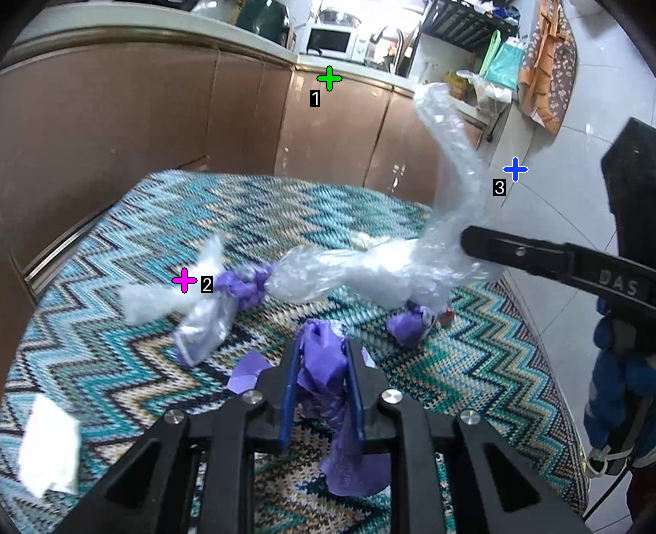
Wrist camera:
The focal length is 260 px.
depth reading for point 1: 93.1 centimetres
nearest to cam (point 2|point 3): point 2
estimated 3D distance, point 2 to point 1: 113.7 centimetres
